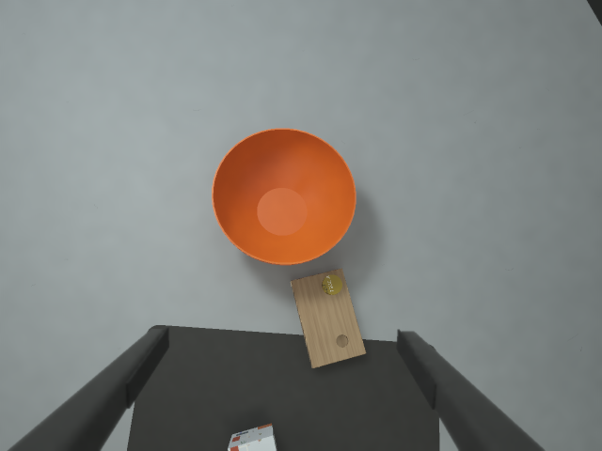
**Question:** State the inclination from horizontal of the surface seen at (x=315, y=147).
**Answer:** 72°.

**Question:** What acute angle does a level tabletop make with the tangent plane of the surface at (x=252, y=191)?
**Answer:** 39°.

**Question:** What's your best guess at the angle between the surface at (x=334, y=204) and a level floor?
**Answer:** 50°.

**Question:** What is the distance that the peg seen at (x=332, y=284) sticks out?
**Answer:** 0.007 metres.

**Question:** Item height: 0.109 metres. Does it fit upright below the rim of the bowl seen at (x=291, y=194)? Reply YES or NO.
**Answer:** NO.

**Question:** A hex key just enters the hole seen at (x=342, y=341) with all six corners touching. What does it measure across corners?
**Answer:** 0.015 metres.

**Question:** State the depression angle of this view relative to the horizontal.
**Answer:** 74°.

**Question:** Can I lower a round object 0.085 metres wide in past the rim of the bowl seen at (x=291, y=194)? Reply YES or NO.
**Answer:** YES.

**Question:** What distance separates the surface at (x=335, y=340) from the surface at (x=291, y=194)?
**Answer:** 0.199 metres.

